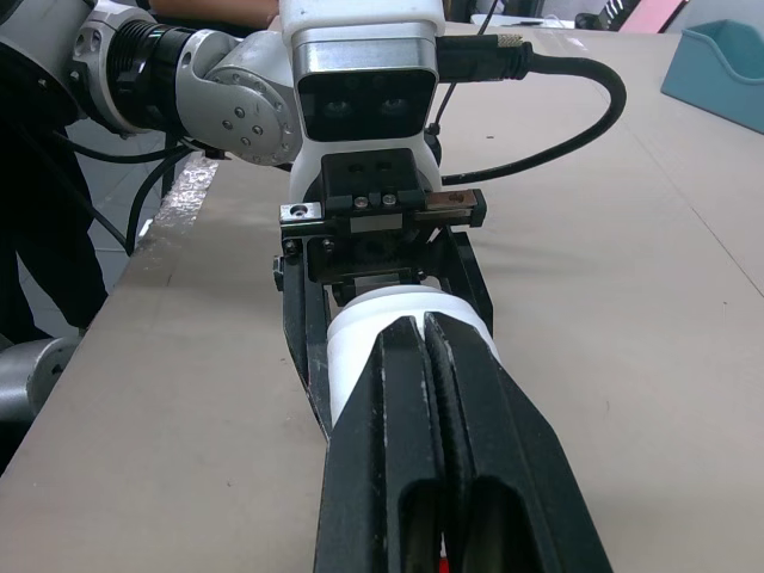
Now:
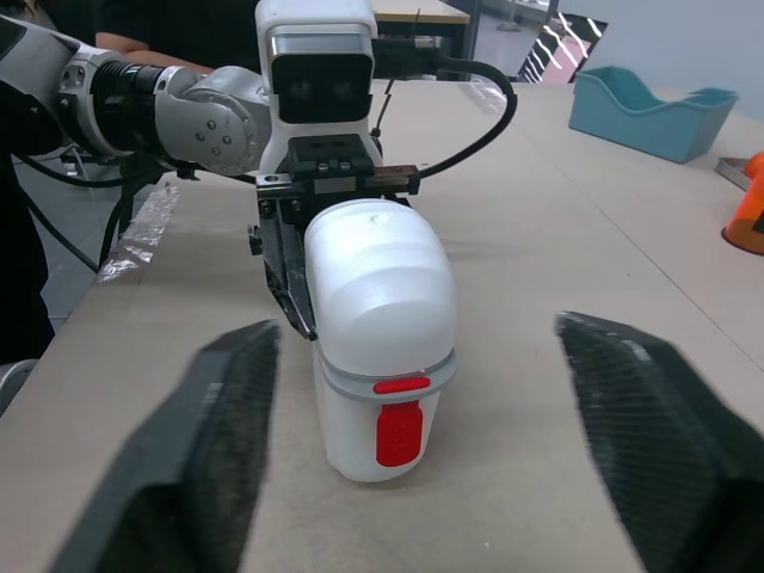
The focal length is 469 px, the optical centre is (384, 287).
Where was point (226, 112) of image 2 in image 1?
[256, 98]
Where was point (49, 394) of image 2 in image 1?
[66, 421]
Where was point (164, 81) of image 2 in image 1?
[189, 53]
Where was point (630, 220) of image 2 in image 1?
[730, 226]
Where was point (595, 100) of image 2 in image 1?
[699, 62]
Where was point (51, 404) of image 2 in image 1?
[67, 434]
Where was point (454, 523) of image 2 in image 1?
out of view
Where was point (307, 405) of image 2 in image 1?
hidden
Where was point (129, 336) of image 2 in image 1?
[152, 352]
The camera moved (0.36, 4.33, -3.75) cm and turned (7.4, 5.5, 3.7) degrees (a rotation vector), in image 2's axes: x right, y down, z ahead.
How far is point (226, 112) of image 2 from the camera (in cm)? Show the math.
Same point in image 1: (256, 98)
Lens distortion: small
With the camera's turn undone = (256, 98) rotated by (-7.4, -5.5, -3.7) degrees = (203, 170)
Parallax in y = 170 - 112 = 58 px
Pixels from centre = 170 - 287 = -117 px
Depth = (focal length × move down - pixels from centre × move ahead) / parallax = (469 × 4.33 - (-117) × (-3.75)) / 58 = (2030.77 - 438.75) / 58 = 1592.02 / 58 = 27.4 cm
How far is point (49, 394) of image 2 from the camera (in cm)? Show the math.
Same point in image 1: (66, 421)
Lens distortion: small
With the camera's turn undone = (66, 421) rotated by (-7.4, -5.5, -3.7) degrees = (-11, 528)
Parallax in y = 528 - 394 = 134 px
Pixels from centre = 528 - 287 = 241 px
Depth = (focal length × move down - pixels from centre × move ahead) / parallax = (469 × 4.33 - 241 × (-3.75)) / 134 = (2030.77 - (-903.75)) / 134 = 2934.52 / 134 = 21.9 cm
